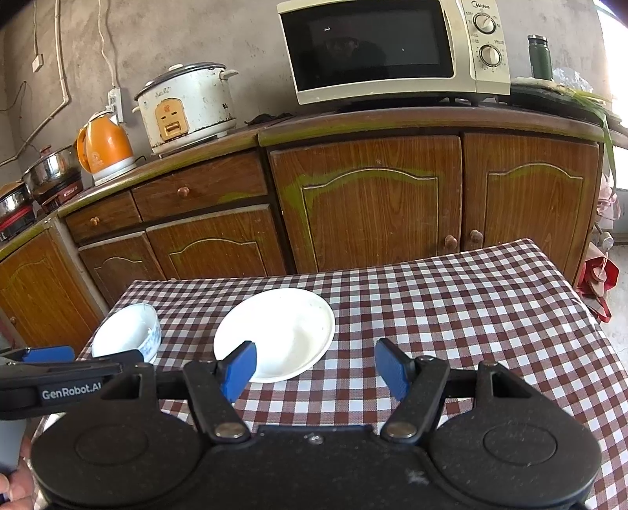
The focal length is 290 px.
Query: How much distance separates the camera from the white plate at (277, 332)?
Result: Approx. 398mm.
Query: How far does the white bowl at (128, 334) lie from the point of view of this shot?
Result: Approx. 414mm.
Query: Not the pixel distance, the real one: how far is the white plate at (277, 332) from the white bowl at (128, 334)?
Result: Approx. 265mm.
